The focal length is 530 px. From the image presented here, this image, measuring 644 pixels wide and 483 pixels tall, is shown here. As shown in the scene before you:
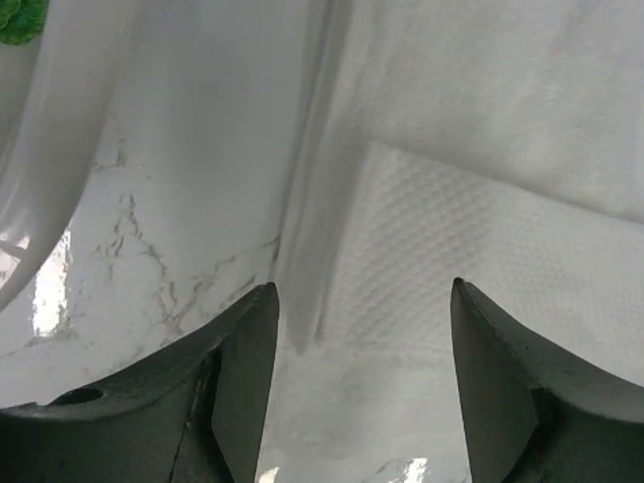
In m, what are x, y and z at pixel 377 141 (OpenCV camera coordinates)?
(0.021, -0.038, 0.200)

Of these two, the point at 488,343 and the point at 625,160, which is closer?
the point at 488,343

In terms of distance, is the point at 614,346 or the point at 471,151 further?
the point at 614,346

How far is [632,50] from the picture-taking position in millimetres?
207

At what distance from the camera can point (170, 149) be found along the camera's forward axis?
18.3 centimetres

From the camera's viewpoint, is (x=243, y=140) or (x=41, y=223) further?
(x=243, y=140)

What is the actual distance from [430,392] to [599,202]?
0.12m

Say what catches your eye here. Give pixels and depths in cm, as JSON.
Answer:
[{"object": "white towel", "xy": [578, 106], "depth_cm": 21.0}]

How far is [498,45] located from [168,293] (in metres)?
0.16

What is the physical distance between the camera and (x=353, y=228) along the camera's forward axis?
0.21 metres

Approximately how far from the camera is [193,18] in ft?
0.56

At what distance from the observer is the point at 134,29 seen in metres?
0.17

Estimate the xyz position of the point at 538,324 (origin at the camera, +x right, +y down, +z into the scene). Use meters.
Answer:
(0.098, 0.038, 0.233)

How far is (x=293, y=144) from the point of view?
0.19 meters

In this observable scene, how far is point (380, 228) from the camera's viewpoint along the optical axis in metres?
0.21

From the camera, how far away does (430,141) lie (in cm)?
20.5

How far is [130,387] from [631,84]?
8.82 inches

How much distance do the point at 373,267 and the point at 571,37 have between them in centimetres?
12.0
